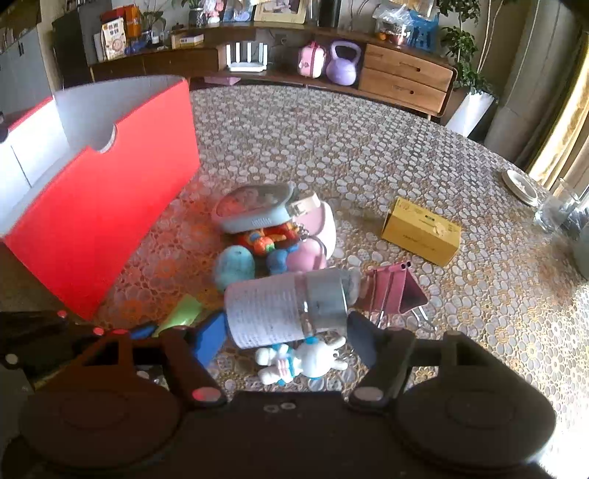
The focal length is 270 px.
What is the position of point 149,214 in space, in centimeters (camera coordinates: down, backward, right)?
(-3.3, -22.4, -12.6)

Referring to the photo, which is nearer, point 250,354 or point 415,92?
point 250,354

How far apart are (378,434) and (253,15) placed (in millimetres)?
1942

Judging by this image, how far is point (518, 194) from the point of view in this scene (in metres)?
0.314

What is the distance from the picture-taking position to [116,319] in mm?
177

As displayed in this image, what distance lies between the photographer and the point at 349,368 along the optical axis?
17.1 cm

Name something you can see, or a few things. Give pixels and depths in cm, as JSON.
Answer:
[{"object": "teal egg toy", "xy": [234, 267], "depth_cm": 18.9}, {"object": "yellow carton", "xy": [422, 230], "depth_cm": 21.3}, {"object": "white rabbit toy", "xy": [302, 363], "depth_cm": 15.7}, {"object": "red box", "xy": [99, 206], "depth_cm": 16.0}, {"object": "pink binder clip", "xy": [394, 291], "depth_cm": 15.9}, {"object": "grey round case", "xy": [254, 210], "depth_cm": 20.1}]

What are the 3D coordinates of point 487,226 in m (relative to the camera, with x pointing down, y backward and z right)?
(-0.030, -0.269, 0.240)

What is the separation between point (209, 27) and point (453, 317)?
1.839 meters

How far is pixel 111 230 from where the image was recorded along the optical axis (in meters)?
0.180

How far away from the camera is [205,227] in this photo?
236 mm

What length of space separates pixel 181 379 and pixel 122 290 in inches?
6.68

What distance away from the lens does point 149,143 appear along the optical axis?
192 mm

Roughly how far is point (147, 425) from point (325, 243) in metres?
0.185

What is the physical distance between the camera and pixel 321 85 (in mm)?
1341

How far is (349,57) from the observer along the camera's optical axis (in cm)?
120.5

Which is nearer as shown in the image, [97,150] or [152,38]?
[97,150]
